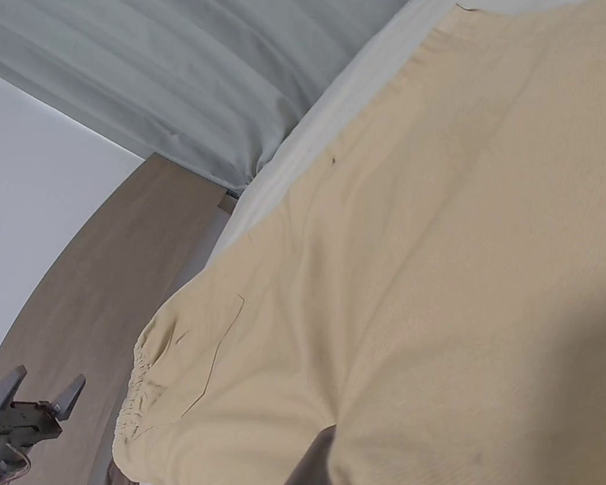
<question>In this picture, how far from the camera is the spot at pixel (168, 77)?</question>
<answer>110.8 cm.</answer>
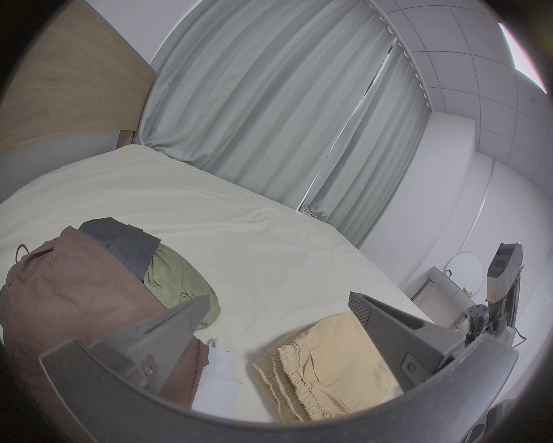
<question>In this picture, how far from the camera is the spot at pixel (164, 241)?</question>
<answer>27.0 cm.</answer>
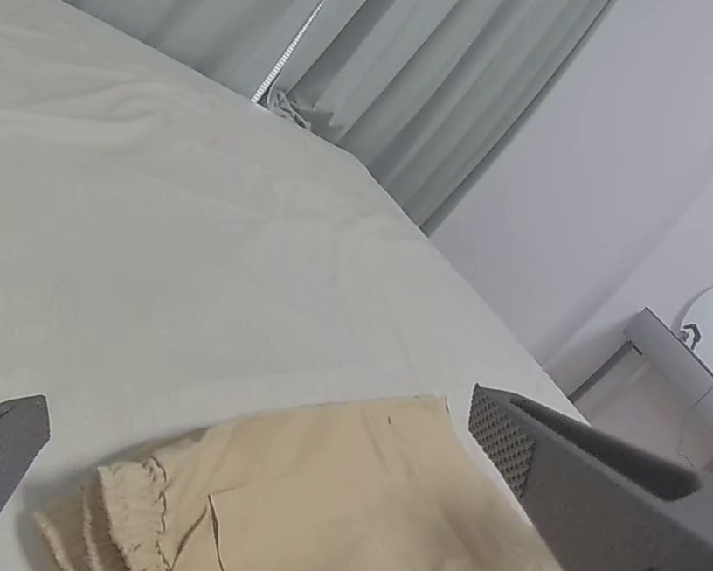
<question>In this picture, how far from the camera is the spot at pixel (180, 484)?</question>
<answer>21.1 cm.</answer>
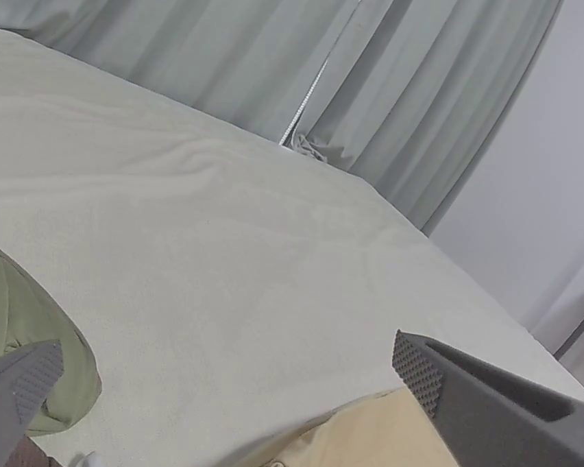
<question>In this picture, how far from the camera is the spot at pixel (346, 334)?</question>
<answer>47.9 cm.</answer>
